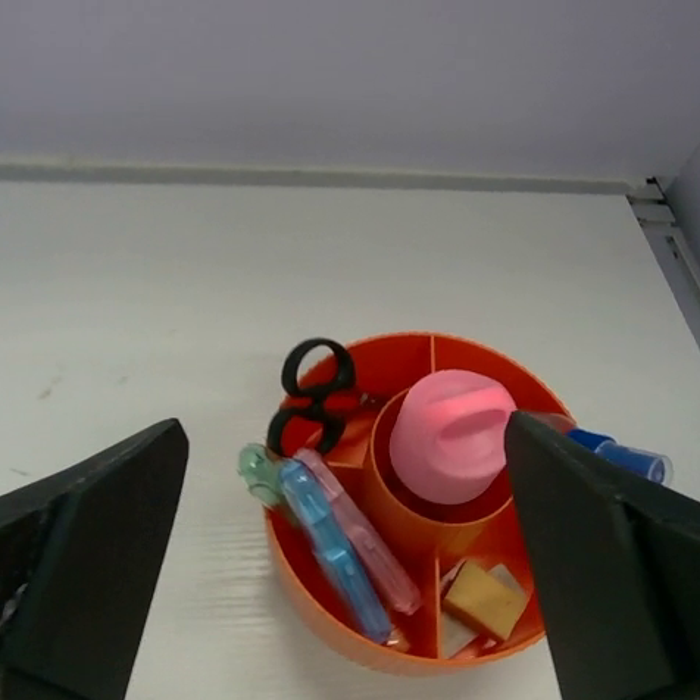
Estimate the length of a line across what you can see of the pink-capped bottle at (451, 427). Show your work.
Real size: about 5.0 cm
Endpoints: (437, 504), (462, 369)
Apparent size = sqrt((462 - 437)^2 + (504 - 369)^2) = 137 px
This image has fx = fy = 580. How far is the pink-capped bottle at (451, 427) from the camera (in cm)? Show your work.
Depth = focal length * real size / apparent size = 580 * 5.0 / 137 = 21.2 cm
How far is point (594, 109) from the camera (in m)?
0.482
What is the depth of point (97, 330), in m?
0.379
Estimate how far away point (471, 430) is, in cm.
19.2
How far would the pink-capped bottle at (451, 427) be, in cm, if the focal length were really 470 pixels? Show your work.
Depth = focal length * real size / apparent size = 470 * 5.0 / 137 = 17.2 cm
